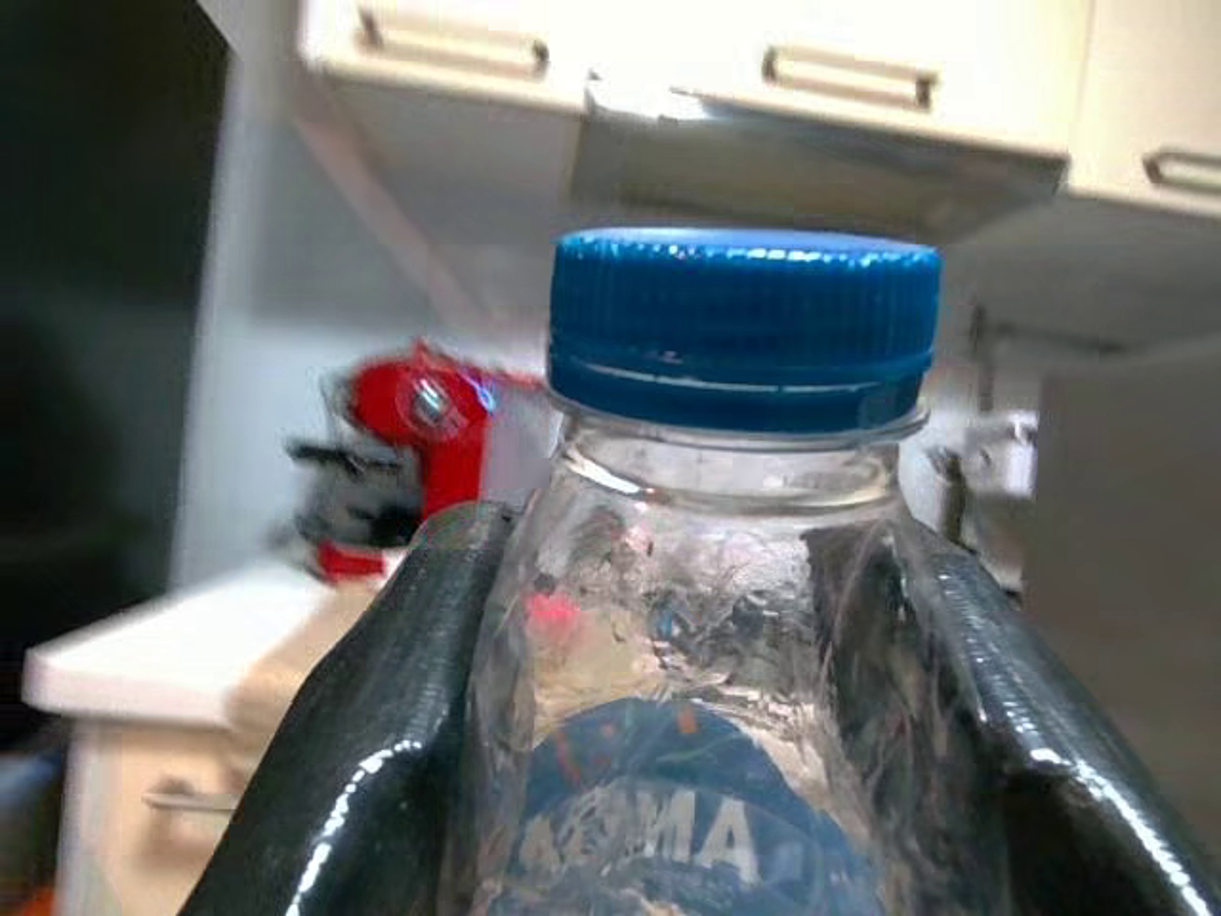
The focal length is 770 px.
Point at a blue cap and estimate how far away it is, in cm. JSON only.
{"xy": [745, 325], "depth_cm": 6.0}
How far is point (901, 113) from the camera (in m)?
0.878
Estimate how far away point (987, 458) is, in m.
1.141
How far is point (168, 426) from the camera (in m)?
0.979
